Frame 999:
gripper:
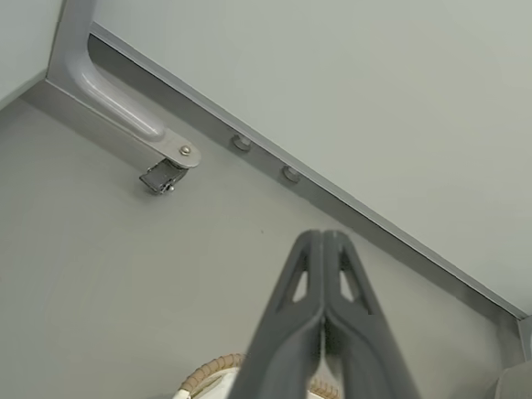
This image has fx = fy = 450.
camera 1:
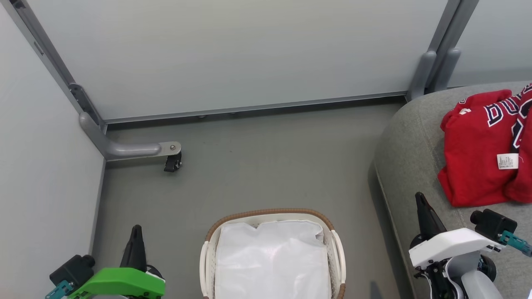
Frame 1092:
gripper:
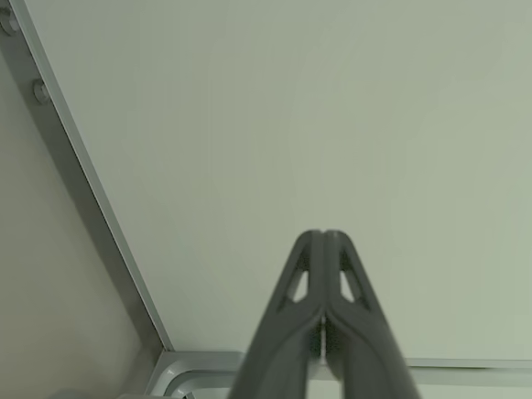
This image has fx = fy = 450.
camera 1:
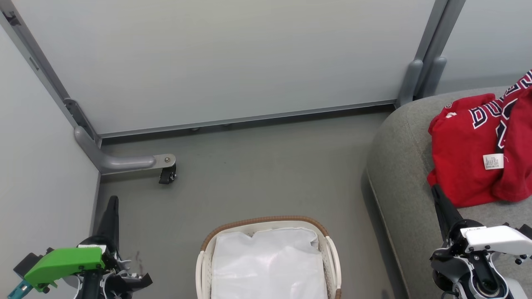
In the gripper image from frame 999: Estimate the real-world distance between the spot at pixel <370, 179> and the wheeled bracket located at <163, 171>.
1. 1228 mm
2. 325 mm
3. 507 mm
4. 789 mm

2. 325 mm

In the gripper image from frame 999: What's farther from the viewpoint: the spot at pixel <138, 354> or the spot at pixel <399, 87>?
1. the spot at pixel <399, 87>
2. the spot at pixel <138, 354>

1. the spot at pixel <399, 87>

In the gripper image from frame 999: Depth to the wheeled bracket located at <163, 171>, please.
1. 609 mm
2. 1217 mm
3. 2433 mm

1. 609 mm

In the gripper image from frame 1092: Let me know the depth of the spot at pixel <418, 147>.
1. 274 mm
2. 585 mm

2. 585 mm

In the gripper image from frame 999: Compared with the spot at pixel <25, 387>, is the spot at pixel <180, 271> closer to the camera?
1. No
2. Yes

1. No

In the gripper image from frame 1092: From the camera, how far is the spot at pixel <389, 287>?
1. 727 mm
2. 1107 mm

1. 727 mm

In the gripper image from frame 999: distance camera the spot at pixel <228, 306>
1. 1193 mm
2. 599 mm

2. 599 mm

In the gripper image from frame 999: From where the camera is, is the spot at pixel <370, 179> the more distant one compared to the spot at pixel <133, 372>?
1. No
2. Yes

2. Yes

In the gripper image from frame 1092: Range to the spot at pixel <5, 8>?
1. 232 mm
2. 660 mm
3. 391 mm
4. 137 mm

2. 660 mm

